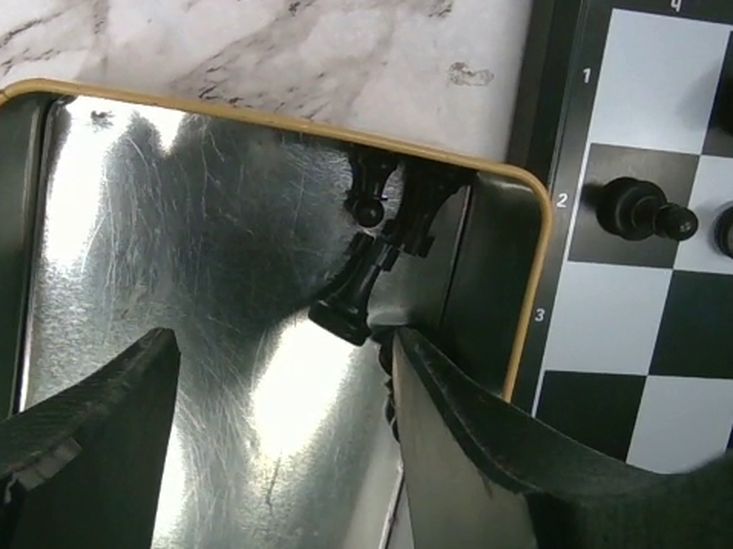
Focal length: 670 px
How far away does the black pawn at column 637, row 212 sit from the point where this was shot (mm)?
168
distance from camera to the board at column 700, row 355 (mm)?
190
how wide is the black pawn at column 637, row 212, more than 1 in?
No.
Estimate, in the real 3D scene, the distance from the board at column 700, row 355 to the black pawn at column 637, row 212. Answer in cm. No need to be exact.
5
